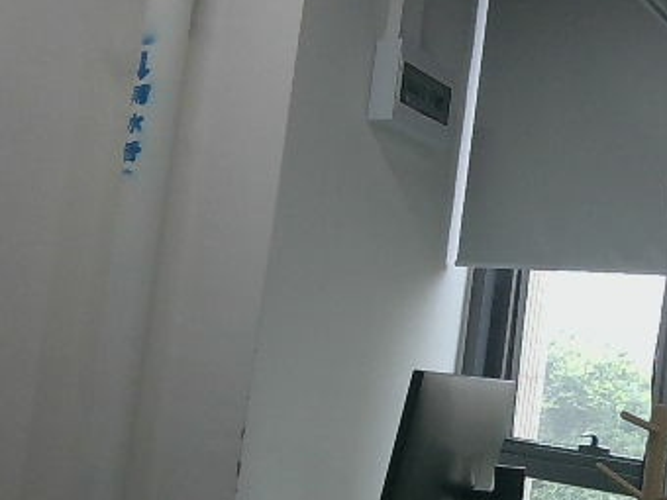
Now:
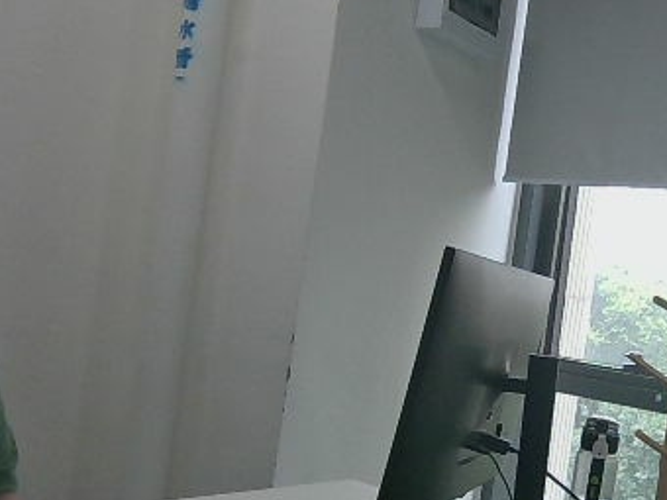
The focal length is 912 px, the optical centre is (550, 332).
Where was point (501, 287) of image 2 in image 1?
[466, 401]
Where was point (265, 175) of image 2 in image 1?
[216, 268]
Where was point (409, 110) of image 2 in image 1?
[361, 200]
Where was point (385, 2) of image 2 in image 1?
[337, 96]
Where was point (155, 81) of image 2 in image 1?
[102, 174]
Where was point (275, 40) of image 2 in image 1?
[226, 133]
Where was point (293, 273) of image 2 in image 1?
[244, 367]
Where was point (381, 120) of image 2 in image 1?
[333, 211]
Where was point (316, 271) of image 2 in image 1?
[268, 364]
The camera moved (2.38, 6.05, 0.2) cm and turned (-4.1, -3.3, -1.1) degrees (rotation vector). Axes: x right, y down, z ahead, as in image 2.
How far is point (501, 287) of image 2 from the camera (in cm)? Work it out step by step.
In image 1: (466, 401)
Lens distortion: small
Without the rotation = (466, 401) rotated by (4.1, 3.3, 1.1) degrees = (518, 334)
Disparity in y = 334 - 287 = 47 px
Pixels from centre = 334 - 332 = 2 px
Depth = (focal length * move down - pixels from centre * move ahead) / disparity = (912 * 6.05 - 2 * 0.2) / 47 = (5517.6 - 0.4) / 47 = 5517.2 / 47 = 117.4 cm
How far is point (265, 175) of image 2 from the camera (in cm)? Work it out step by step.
In image 1: (216, 268)
Lens distortion: small
Without the rotation = (216, 268) rotated by (4.1, 3.3, 1.1) degrees = (274, 198)
Disparity in y = 198 - 175 = 23 px
Pixels from centre = 198 - 332 = -134 px
Depth = (focal length * move down - pixels from centre * move ahead) / disparity = (912 * 6.05 - (-134) * 0.2) / 23 = (5517.6 - (-26.8)) / 23 = 5544.4 / 23 = 241.1 cm
